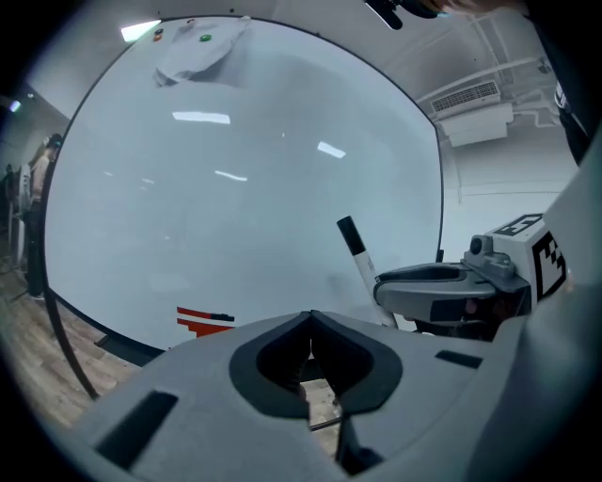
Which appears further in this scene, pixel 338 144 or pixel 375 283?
pixel 338 144

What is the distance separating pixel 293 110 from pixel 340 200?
189mm

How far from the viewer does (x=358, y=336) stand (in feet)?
0.223

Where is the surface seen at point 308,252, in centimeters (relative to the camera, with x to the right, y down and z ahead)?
(0.6, 2.1, 23.4)

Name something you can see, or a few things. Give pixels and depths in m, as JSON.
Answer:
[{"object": "marker", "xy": [357, 257], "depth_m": 0.134}]

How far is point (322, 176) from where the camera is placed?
0.768 ft

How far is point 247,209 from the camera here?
0.198 metres

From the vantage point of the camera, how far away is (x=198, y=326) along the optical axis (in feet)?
0.584

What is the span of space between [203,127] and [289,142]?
0.467 ft

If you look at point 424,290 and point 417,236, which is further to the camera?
point 417,236

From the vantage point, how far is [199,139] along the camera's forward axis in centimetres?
16.1

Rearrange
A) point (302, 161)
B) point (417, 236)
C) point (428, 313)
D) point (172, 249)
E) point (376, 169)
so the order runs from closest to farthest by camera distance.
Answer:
1. point (428, 313)
2. point (172, 249)
3. point (302, 161)
4. point (376, 169)
5. point (417, 236)

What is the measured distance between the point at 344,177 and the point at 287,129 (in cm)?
13.4

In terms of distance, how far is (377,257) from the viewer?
0.951ft

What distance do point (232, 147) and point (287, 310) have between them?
0.911ft

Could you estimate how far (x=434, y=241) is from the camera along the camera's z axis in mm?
393

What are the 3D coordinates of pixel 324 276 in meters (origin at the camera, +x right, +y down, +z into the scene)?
(0.037, 0.064, 0.248)

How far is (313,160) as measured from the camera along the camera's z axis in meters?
0.227
